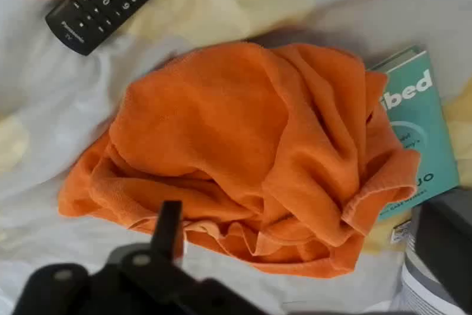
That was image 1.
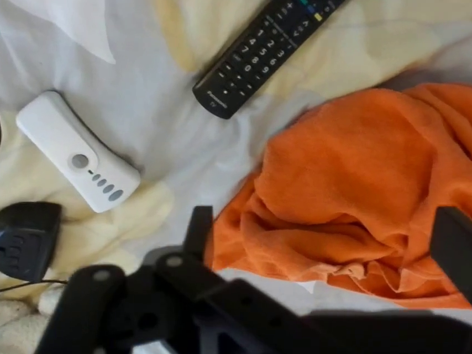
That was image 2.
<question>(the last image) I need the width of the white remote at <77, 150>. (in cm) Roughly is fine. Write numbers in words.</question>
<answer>Five centimetres.</answer>
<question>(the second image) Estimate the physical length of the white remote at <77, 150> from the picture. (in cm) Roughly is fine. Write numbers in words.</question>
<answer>Thirteen centimetres.</answer>
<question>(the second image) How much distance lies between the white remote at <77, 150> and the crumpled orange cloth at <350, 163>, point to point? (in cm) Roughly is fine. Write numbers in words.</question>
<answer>Twenty-seven centimetres.</answer>
